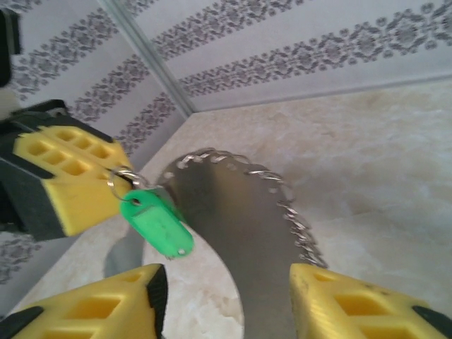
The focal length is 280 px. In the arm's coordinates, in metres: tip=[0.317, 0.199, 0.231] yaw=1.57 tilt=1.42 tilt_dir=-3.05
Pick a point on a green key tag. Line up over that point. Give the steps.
Green key tag: pixel (159, 226)
Where the gripper would land: below the picture
Gap right in the picture ≈ -0.039 m
Gap up in the picture ≈ 0.042 m
Picture right, in the arm's axes = (cos(yaw), sin(yaw)) = (cos(1.57), sin(1.57)) = (0.001, 1.000)
Picture up, in the arm's axes = (-sin(yaw), cos(yaw)) = (-1.000, 0.001)
Move = gap right · picture right + gap up · picture up = -0.039 · (0.001, 1.000) + 0.042 · (-1.000, 0.001) = (-0.042, -0.039) m
New position = tip + move = (0.317, 0.199) + (-0.042, -0.039) = (0.275, 0.160) m
Distance to move = √((-0.042)² + (-0.039)²) = 0.057 m
Lined up to begin with (within 0.02 m)? 0.057 ≥ 0.02, so no
